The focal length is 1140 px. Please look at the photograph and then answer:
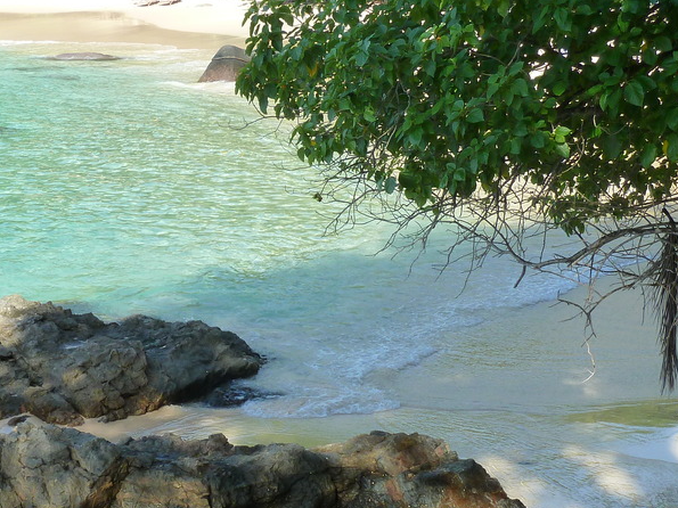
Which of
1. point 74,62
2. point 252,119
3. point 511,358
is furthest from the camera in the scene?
point 74,62

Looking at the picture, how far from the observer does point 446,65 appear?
532 centimetres

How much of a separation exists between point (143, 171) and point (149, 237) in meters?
4.24

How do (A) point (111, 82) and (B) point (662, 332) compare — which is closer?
(B) point (662, 332)

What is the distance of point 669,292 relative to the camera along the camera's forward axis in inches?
250

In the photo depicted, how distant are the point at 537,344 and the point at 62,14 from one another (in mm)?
31894

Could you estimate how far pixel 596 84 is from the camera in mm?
5150

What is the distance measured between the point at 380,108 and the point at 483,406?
4.17 meters

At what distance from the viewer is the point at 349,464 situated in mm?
6640

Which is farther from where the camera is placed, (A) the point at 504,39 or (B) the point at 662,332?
(B) the point at 662,332

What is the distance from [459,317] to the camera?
1215cm

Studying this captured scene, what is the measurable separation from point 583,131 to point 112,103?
70.4ft

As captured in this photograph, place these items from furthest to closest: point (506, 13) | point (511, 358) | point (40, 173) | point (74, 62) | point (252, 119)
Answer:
point (74, 62)
point (252, 119)
point (40, 173)
point (511, 358)
point (506, 13)

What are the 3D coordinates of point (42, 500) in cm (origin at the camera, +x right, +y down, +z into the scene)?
(-159, 133, 597)

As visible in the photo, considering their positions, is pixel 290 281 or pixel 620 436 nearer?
pixel 620 436

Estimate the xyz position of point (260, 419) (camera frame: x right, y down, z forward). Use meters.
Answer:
(-0.62, 1.32, 9.00)

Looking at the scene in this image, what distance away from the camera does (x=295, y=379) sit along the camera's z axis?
10.1m

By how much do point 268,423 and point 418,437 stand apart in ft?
7.33

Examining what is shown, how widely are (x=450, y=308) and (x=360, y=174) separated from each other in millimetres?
6259

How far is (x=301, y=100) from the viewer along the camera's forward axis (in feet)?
20.7

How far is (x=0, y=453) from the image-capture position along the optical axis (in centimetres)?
622

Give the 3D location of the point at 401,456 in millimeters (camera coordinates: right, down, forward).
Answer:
(363, 1181, 6700)

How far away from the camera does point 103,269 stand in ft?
46.4
